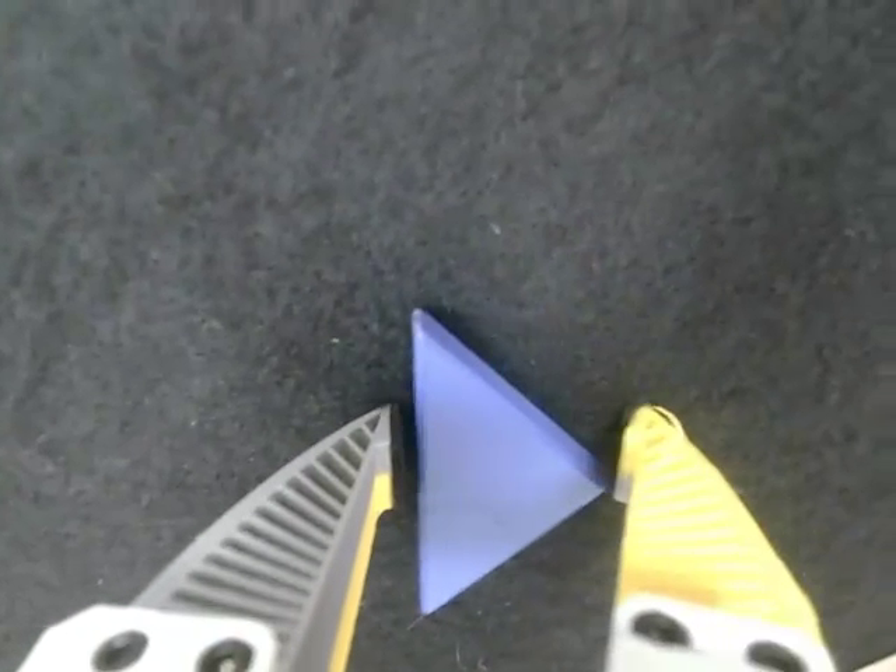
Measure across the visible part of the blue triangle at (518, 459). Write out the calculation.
Physical size ≈ 3.1 cm
Endpoints: (420, 462), (591, 457)
Size in the image = √((591 − 420)² + (462 − 457)²) = 171 px
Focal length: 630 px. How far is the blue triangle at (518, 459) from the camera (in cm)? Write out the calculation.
Depth = focal length × physical size / size in the image = 630 × 3.1 / 171 = 11.4 cm
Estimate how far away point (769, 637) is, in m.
0.071
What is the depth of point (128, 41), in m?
0.085
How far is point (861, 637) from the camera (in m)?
0.143
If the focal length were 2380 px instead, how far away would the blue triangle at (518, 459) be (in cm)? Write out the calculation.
Depth = focal length × physical size / size in the image = 2380 × 3.1 / 171 = 43.1 cm
